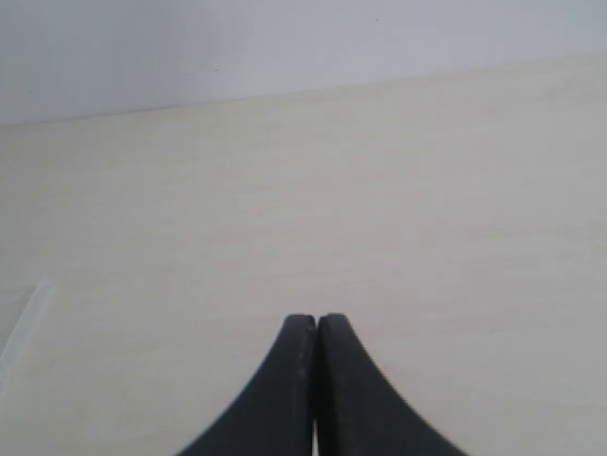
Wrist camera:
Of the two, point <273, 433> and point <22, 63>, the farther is point <22, 63>.
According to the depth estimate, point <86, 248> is 47.1 centimeters from the camera.
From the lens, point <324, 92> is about 67.9 centimeters away.
